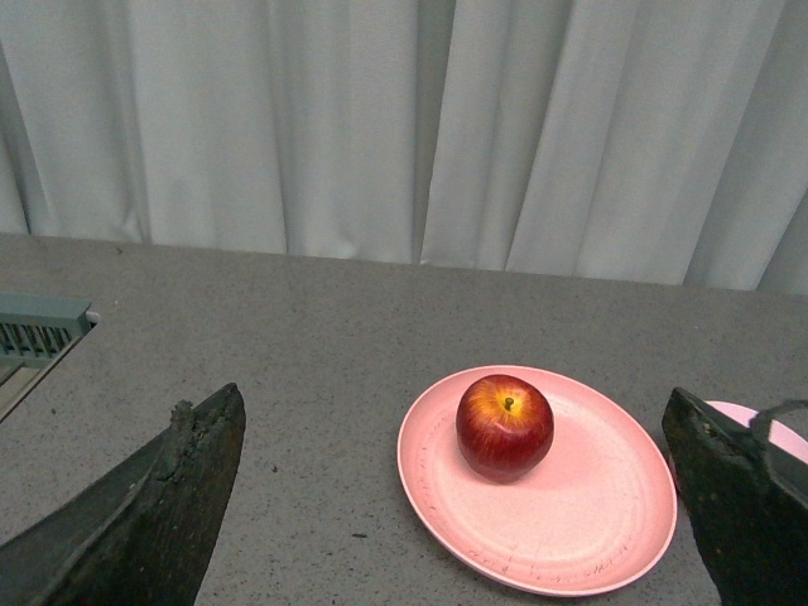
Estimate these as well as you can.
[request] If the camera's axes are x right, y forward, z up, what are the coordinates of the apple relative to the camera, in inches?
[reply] (3.0, 15.3, -3.4)
